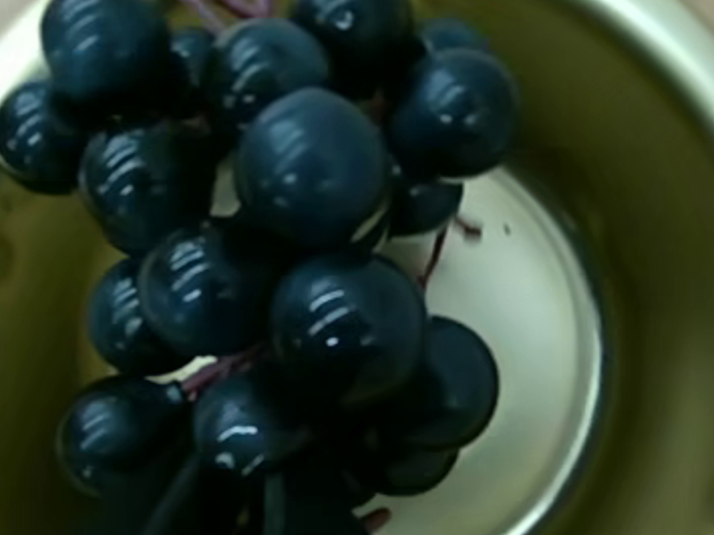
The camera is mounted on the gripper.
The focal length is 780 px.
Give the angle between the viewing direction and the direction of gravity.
7°
